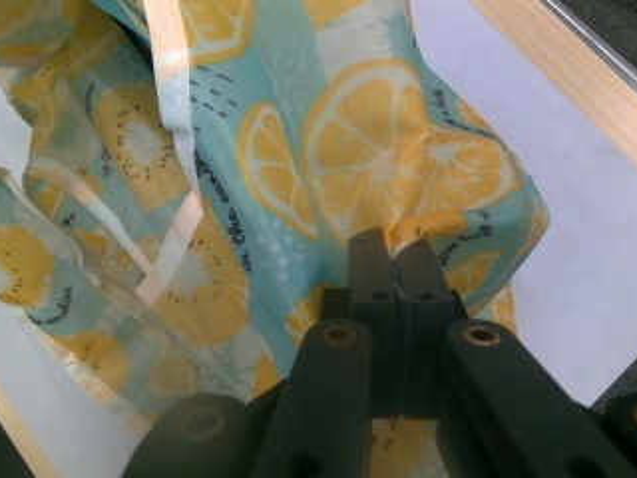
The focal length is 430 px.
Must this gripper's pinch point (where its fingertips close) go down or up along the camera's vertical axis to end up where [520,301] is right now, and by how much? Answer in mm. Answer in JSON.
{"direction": "down", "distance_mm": 44}

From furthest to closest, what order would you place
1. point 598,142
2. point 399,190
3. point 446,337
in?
point 598,142, point 399,190, point 446,337

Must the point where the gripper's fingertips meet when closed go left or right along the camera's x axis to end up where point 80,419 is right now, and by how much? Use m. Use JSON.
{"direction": "left", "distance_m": 0.191}

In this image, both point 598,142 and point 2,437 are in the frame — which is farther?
point 2,437

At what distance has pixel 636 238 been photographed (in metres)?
0.341

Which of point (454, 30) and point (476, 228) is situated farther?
point (454, 30)

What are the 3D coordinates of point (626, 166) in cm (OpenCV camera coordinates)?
(26.6, -6.3, 35.4)

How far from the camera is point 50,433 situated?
0.330 metres

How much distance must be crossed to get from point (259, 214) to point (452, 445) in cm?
5.9

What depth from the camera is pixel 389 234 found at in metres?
0.100

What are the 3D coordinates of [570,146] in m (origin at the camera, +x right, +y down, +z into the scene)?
(0.218, -0.080, 0.359)

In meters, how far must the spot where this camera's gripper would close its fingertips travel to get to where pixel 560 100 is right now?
0.349

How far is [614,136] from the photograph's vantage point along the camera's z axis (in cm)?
36.4

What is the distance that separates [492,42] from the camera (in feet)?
1.252

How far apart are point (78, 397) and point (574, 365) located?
0.378m

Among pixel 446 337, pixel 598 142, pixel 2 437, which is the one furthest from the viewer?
pixel 2 437

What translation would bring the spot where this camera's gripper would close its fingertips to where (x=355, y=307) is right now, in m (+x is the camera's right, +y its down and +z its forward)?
(-0.010, 0.006, -0.032)

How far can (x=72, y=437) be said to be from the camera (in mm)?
328

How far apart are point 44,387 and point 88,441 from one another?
53 mm

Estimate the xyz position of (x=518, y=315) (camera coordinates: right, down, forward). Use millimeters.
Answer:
(159, 61, 333)

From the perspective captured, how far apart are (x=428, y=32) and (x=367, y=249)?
1.175 feet

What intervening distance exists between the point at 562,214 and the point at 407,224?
30.9cm

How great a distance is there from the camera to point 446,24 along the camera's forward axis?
0.386 metres

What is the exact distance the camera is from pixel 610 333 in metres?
0.326

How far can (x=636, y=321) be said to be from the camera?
1.074 ft

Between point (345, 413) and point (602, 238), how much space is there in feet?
1.218

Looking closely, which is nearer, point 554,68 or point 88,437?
point 88,437
